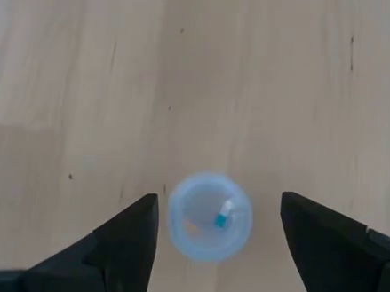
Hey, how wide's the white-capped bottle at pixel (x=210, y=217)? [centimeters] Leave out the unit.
4.6
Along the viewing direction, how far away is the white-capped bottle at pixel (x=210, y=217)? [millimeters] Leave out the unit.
157
